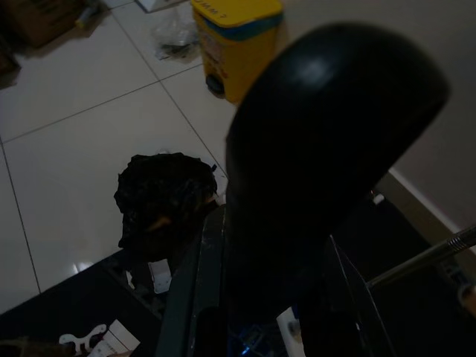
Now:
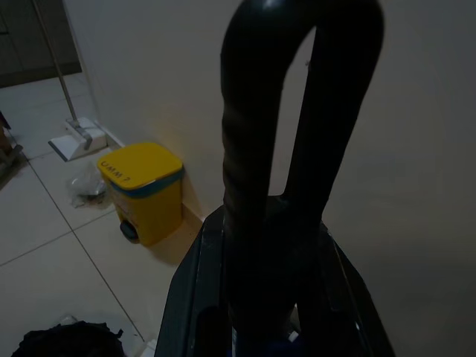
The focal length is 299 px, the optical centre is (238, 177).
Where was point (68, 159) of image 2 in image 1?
[149, 11]
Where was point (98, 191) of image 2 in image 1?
[183, 42]
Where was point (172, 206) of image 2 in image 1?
[262, 59]
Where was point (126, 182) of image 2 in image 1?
[222, 19]
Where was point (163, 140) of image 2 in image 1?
out of view
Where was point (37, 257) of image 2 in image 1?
[130, 101]
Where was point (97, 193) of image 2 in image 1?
[182, 43]
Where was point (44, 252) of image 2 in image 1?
[136, 97]
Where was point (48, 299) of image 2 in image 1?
[144, 137]
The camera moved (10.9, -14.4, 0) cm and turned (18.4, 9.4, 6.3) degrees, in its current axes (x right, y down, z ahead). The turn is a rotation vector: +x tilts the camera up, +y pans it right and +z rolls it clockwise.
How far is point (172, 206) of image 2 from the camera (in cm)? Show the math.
Match in image 1: (262, 59)
Lens distortion: small
With the camera's turn undone = (262, 59) rotated by (-18.4, -9.4, -6.3) degrees = (205, 161)
Shift in y = 161 − 206 = -45 px
Pixels from centre = 161 − 177 = -16 px
Depth = (focal length × move down − pixels from centre × move ahead) ÷ shift = (299 × (-14.4) − (-16) × 0) ÷ (-45) = (-4305.6 − 0) ÷ (-45) = -4305.6 ÷ (-45) = 95.7 cm
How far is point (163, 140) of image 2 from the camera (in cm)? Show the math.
Match in image 1: out of view, so can't triangulate
Depth ≈ 94.6 cm
